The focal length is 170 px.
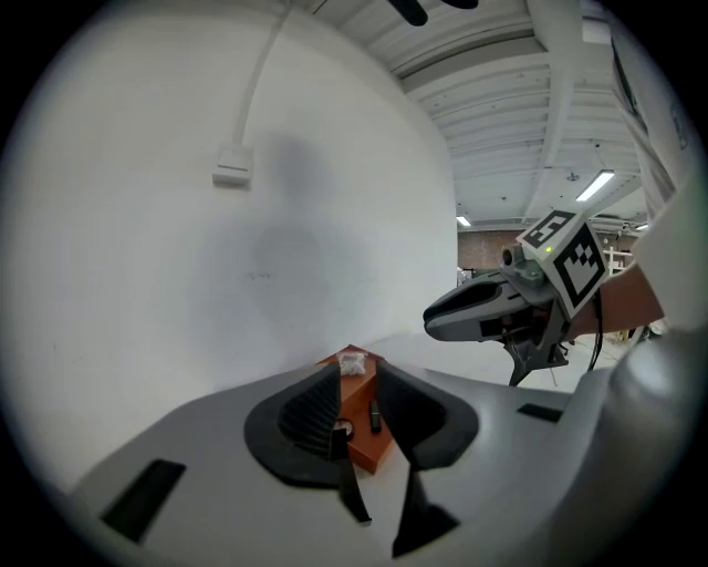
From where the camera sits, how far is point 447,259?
133.3 centimetres

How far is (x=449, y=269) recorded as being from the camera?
55.11 inches

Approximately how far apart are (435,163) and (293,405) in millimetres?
1642

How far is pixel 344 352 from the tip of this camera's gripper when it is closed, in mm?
370

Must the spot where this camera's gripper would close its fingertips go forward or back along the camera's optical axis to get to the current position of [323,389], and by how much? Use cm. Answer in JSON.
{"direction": "back", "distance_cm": 2.4}

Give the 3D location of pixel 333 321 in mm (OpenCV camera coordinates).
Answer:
(-70, 133, 548)

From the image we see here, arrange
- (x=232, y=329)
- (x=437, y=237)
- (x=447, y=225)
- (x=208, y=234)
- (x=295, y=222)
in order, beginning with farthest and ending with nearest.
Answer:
(x=447, y=225) > (x=437, y=237) > (x=295, y=222) > (x=232, y=329) > (x=208, y=234)

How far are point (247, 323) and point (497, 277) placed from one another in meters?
0.491

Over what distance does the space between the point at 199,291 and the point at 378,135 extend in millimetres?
920

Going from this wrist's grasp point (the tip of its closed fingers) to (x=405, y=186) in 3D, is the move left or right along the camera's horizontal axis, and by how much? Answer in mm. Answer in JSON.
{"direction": "right", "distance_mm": 266}

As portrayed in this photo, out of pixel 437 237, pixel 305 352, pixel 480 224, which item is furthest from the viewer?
pixel 480 224

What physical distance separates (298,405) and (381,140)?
3.134 ft

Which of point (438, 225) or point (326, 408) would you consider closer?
point (326, 408)

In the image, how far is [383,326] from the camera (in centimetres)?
74.2

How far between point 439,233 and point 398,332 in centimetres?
84.0

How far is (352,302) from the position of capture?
60.0cm

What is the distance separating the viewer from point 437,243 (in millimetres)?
1146

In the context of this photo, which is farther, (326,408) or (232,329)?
(232,329)

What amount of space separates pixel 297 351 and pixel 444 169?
1.819 m

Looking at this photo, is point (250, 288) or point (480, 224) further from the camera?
point (480, 224)

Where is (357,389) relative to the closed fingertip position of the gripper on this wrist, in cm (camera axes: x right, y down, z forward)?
(0.0, 18.5, 22.4)

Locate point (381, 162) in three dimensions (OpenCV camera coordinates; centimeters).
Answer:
(12.1, -54.7, 66.2)

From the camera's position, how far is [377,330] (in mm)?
716

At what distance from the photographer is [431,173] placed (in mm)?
1070

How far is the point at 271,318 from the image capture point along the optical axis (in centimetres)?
40.7

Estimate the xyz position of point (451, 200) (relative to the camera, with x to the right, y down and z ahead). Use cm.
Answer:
(97.4, -81.3, 144.0)

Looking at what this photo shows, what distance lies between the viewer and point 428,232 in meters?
1.032
